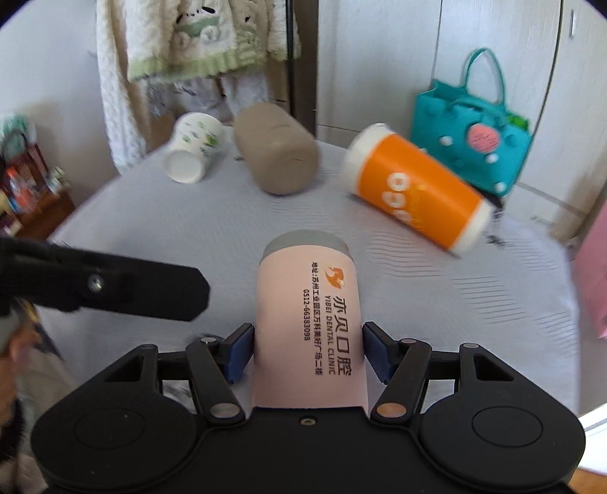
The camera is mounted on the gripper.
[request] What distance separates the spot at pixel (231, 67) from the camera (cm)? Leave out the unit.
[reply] 54.3
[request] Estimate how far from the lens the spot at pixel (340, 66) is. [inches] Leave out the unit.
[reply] 27.2
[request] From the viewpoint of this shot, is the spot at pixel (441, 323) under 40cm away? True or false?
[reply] true
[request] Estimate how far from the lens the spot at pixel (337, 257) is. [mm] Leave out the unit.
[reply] 147
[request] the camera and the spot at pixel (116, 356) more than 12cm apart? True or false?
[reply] true
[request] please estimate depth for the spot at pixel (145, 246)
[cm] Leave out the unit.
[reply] 24.5
